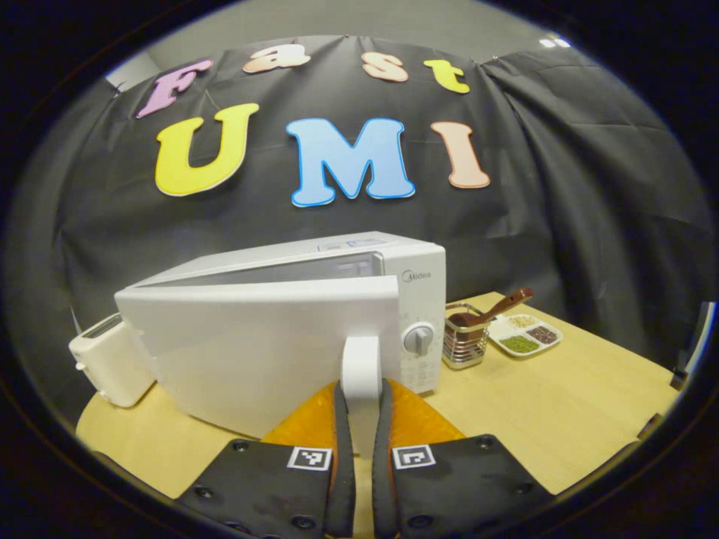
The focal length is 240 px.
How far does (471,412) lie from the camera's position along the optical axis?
0.28 m

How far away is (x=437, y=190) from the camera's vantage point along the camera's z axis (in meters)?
0.70

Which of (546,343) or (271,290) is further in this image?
(546,343)

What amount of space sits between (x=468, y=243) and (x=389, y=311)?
2.316 feet

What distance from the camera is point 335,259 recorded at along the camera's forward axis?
25.1 cm

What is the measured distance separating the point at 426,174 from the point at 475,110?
20.53 inches

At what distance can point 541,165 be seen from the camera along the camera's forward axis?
74.0cm

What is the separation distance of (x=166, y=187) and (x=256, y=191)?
11.27 inches

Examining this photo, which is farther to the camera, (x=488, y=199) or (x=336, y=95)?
(x=488, y=199)

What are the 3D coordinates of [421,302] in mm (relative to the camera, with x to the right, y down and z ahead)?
(74, 45, 277)

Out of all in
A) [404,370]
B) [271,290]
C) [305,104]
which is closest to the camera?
[271,290]

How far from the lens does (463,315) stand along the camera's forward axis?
1.345 ft

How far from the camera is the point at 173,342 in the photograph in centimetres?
14.6

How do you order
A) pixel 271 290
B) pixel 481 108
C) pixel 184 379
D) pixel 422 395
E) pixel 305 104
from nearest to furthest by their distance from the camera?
pixel 271 290 → pixel 184 379 → pixel 422 395 → pixel 305 104 → pixel 481 108

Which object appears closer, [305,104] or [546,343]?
[546,343]

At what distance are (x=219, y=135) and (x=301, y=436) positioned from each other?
2.563 feet

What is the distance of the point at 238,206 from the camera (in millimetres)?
564

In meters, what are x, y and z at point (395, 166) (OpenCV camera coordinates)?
(0.108, -0.356, 0.662)

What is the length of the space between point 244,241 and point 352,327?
56.2 cm

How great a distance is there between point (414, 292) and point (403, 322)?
45 mm

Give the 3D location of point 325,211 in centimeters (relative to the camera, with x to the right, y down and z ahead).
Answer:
(-9.4, -18.2, 63.8)

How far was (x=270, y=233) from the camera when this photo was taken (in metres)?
0.61

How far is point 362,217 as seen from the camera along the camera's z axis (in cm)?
66.4
